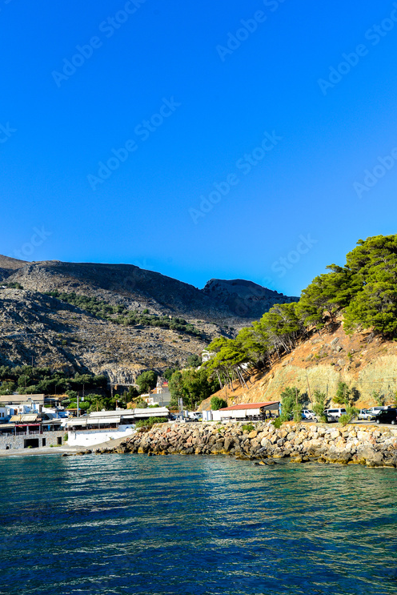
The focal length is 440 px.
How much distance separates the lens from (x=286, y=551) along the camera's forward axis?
50.2 feet

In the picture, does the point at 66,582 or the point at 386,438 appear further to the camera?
the point at 386,438

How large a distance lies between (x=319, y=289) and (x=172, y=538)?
6535cm

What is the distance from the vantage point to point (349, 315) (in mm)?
67129

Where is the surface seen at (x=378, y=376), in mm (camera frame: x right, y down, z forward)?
(23912, 10729, 60047)

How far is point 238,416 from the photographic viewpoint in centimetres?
6401

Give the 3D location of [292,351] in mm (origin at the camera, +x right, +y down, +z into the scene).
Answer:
(16473, 9773, 78533)

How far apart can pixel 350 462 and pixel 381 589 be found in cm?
2697

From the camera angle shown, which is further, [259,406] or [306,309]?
[306,309]

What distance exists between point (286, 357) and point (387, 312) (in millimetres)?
20634

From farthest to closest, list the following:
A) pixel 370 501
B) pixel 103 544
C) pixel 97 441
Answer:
pixel 97 441 > pixel 370 501 > pixel 103 544

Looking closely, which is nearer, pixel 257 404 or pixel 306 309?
pixel 257 404

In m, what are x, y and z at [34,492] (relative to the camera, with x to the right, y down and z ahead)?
(-11.75, 14.02, 30.79)

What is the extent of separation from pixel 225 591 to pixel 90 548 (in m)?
6.57

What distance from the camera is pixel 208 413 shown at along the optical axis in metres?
68.4

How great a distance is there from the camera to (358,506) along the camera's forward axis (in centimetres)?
2126

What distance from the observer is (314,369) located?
6886cm

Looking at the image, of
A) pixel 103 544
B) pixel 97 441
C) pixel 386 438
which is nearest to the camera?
pixel 103 544

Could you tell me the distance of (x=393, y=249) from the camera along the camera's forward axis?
75.6 m

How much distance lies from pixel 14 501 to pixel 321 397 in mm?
43196

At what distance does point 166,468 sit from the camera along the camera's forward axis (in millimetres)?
40053

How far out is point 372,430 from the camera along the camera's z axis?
39.2 meters

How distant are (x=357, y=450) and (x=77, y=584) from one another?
30.6 m
